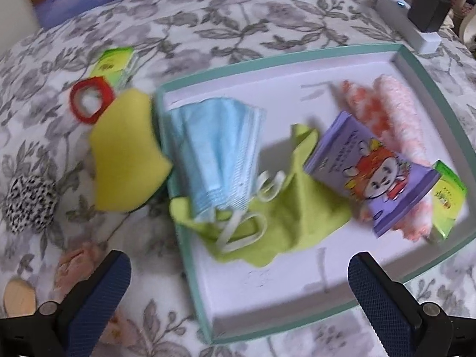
[request] Would the yellow sponge at pixel column 131, row 166 appear on the right or left if this photo were shown unmirrored?
(A) left (B) right
[reply] A
[request] In the horizontal range covered by the light blue face mask at pixel column 214, row 134 and the yellow sponge at pixel column 131, row 166, is the light blue face mask at pixel column 214, row 134 at the right or left end?
(A) right (B) left
[reply] A
[request] For a person standing opposite the camera and facing it, which side of the cartoon-printed packet at pixel column 350, row 161 is the light blue face mask at pixel column 214, row 134 on from their point of view, right or left?
(A) left (B) right
[reply] B
